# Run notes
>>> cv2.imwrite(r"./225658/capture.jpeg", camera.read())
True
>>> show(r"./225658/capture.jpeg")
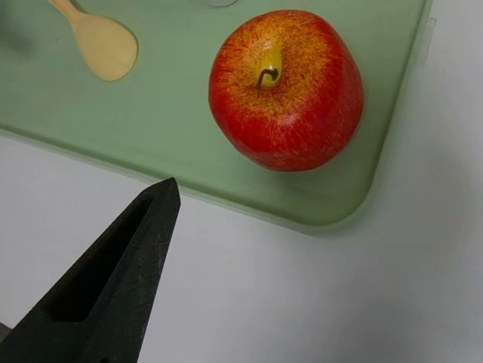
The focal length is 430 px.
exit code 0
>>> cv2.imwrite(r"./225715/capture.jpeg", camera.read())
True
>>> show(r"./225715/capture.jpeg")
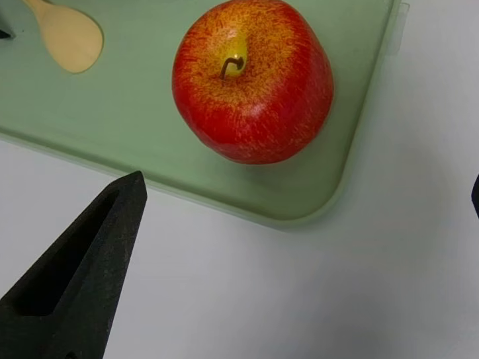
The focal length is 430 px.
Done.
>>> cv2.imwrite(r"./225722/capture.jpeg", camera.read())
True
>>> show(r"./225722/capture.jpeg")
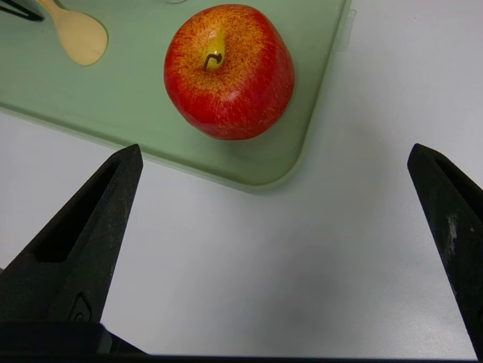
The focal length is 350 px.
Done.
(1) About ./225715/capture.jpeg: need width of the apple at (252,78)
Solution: 7.1 centimetres
